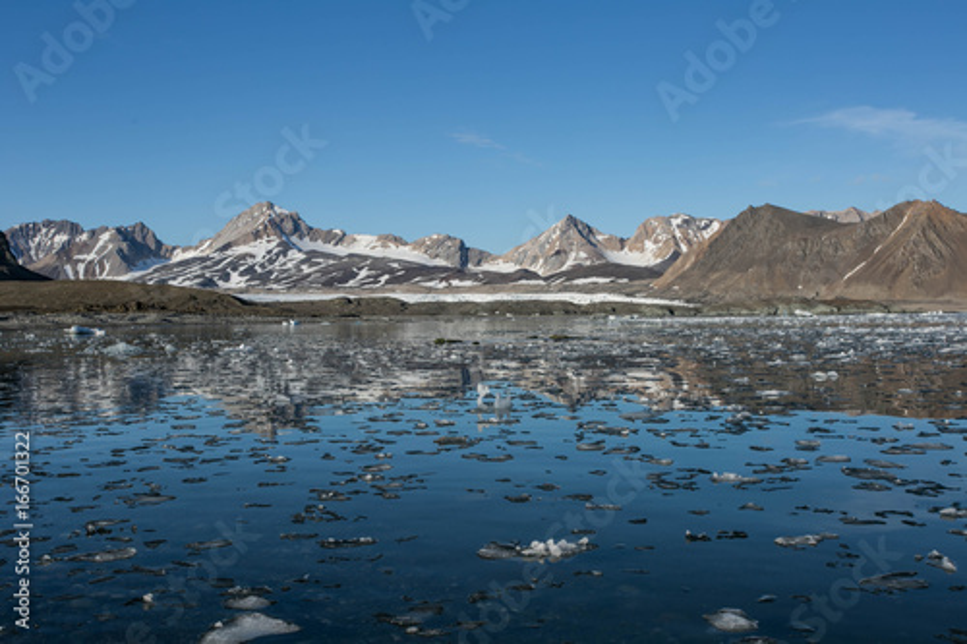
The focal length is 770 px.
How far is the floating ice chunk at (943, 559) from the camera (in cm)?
744.9
